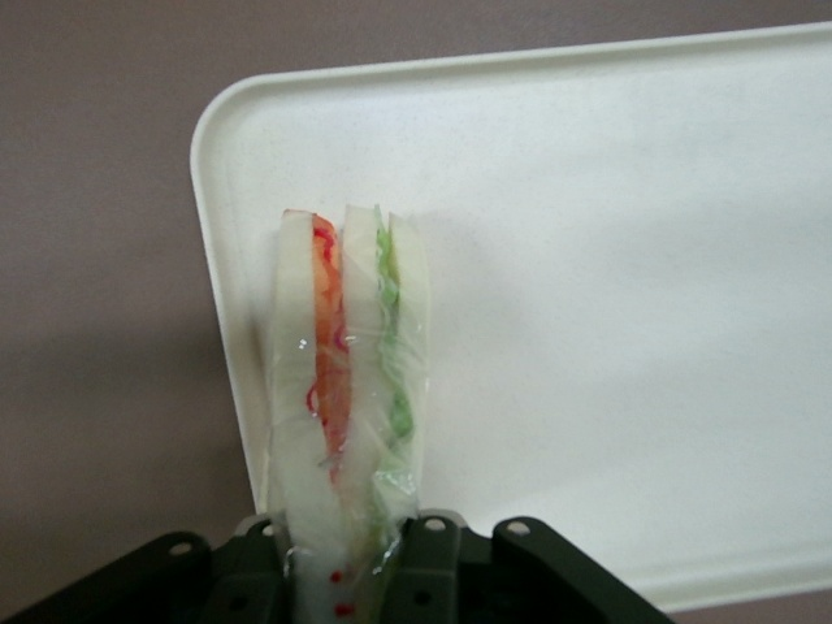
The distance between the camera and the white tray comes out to 0.225 m.
